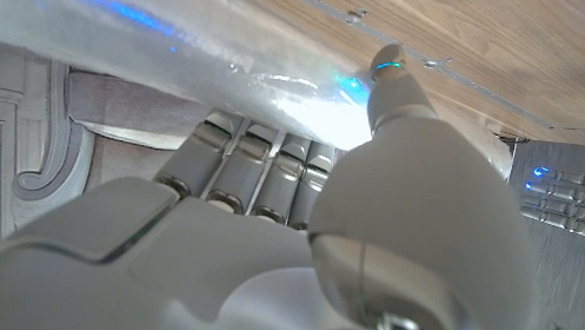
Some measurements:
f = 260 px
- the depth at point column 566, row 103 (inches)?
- 15.9 inches
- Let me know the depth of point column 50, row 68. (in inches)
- 16.6 inches
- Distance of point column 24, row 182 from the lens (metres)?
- 0.427 metres
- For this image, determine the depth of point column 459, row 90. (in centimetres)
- 48.4 centimetres
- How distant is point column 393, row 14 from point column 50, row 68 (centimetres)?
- 50.3 centimetres
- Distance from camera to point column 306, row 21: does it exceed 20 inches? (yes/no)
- No
